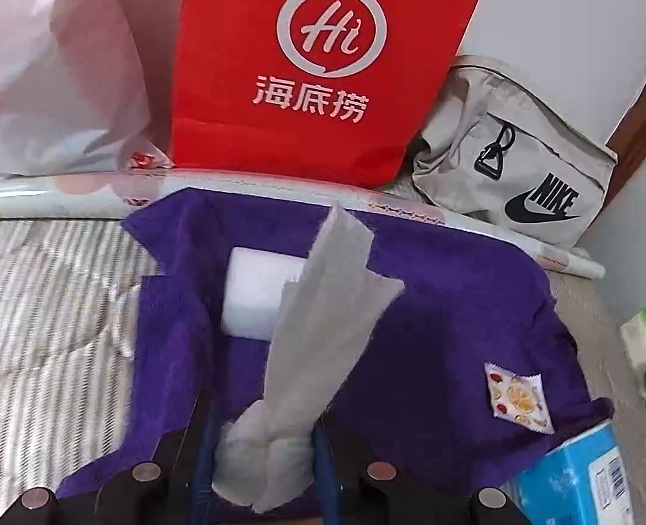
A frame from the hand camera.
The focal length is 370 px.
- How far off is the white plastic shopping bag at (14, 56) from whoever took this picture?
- Close to 14.1 centimeters.
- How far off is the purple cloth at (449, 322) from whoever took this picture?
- Close to 29.6 centimeters.
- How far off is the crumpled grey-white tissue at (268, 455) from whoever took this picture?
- Close to 9.4 centimeters.
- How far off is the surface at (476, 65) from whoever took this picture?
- Close to 31.7 centimeters.
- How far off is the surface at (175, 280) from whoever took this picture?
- Close to 18.5 centimeters.
